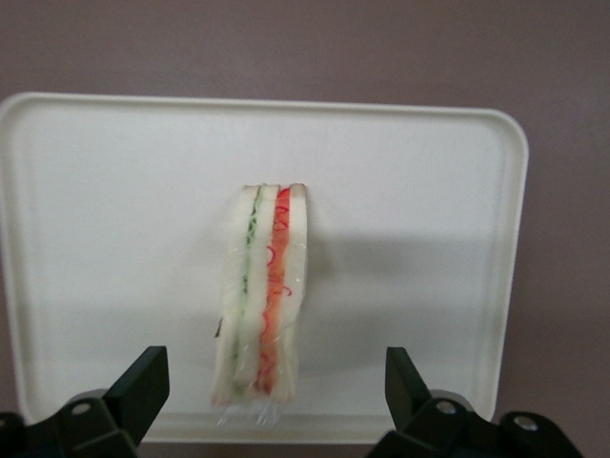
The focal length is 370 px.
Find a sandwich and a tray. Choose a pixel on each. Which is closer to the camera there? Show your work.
Sandwich: at (265, 297), depth ≈ 21.3 cm
Tray: at (114, 239), depth ≈ 27.5 cm
Compare the depths: 21.3 < 27.5
Answer: sandwich
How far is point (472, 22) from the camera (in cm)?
25.7
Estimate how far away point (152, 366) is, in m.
0.135
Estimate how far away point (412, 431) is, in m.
0.092
